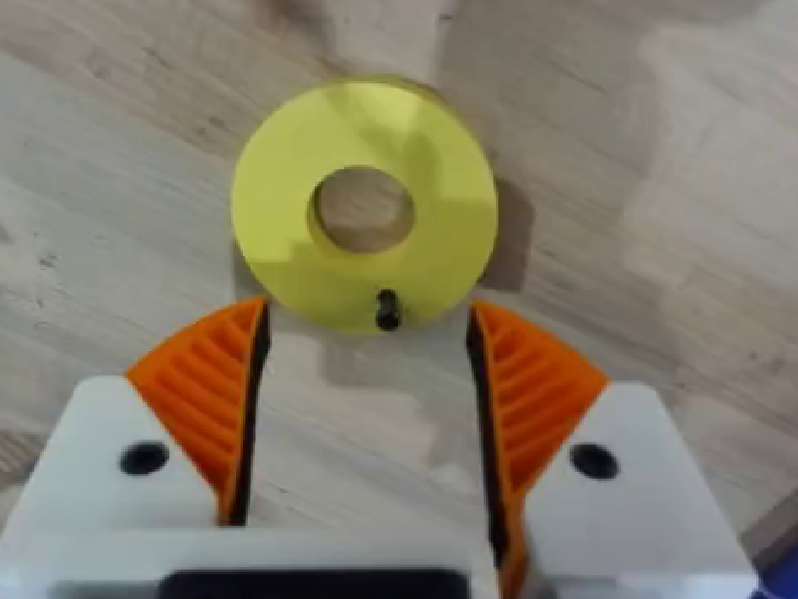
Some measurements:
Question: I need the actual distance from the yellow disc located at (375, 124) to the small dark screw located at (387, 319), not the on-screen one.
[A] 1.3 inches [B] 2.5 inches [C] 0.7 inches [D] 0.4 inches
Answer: B

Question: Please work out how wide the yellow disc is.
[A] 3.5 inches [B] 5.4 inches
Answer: A

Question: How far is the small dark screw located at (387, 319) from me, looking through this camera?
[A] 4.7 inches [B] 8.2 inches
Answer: B

